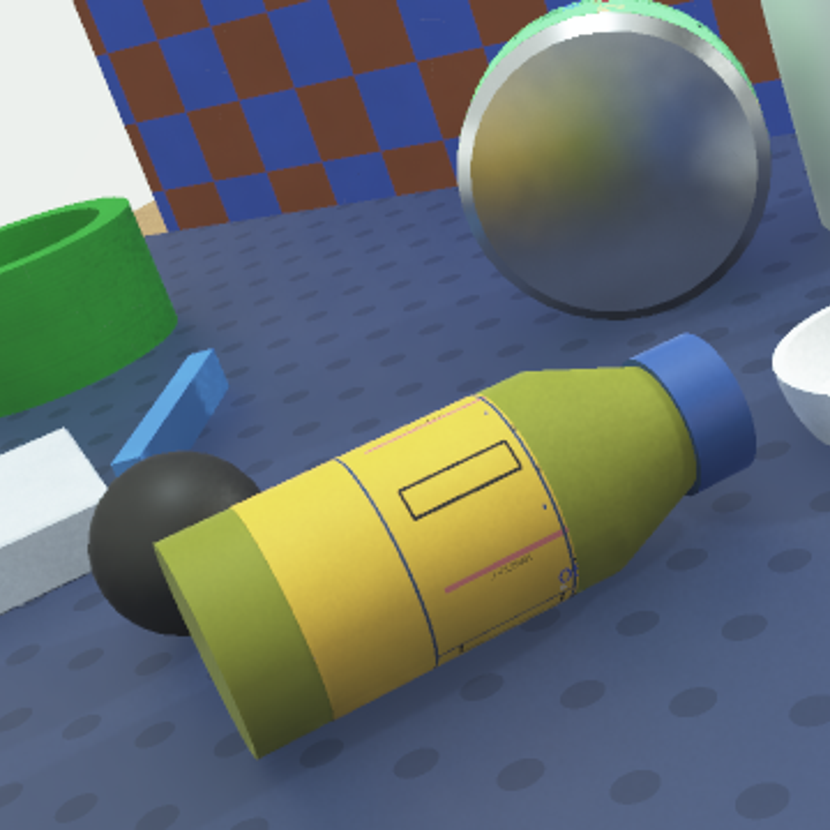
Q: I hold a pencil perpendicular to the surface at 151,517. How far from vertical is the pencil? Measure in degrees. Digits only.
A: 47
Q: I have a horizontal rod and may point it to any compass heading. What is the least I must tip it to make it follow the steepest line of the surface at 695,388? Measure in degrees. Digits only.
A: 50
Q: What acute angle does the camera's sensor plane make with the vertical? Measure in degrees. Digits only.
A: 20
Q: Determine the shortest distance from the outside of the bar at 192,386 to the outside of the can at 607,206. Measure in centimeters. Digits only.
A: 10
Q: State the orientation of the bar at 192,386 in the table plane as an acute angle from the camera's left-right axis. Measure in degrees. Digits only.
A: 82
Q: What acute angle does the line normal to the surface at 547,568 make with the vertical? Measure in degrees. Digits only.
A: 74
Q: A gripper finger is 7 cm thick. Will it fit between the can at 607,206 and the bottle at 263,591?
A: Yep
